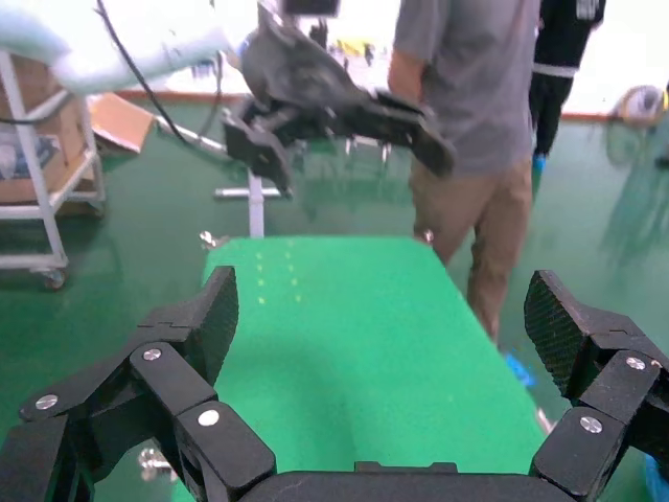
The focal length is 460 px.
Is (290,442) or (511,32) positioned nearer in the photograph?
(290,442)

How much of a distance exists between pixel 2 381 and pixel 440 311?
1.772 meters

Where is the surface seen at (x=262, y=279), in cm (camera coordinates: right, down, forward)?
(-18.0, 7.3, 116.7)

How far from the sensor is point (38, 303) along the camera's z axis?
226.0 centimetres

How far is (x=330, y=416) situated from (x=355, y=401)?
5.7 centimetres

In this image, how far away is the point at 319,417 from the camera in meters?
0.794

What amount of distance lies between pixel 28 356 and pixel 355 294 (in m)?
1.609

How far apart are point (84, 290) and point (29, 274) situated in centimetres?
37.9

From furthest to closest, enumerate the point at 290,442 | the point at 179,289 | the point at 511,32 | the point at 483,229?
the point at 179,289, the point at 483,229, the point at 511,32, the point at 290,442

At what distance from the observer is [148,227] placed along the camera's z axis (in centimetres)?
292.7

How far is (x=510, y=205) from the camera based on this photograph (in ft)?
5.057

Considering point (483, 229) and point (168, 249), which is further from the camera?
point (168, 249)

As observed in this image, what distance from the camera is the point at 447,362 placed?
90.6 cm

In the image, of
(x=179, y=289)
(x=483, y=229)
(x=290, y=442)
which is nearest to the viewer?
(x=290, y=442)

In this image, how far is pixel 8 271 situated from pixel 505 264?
2.516 meters

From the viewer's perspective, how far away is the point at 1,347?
6.540ft

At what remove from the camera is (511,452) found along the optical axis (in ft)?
2.375

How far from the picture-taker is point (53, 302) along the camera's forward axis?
2.260m

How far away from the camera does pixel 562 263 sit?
9.639ft

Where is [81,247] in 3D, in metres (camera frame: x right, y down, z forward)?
(-1.473, -0.021, 2.717)

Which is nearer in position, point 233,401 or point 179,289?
point 233,401

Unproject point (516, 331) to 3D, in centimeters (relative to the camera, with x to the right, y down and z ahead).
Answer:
(92.1, 40.3, 224.7)

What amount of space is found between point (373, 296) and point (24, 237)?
2.428 m
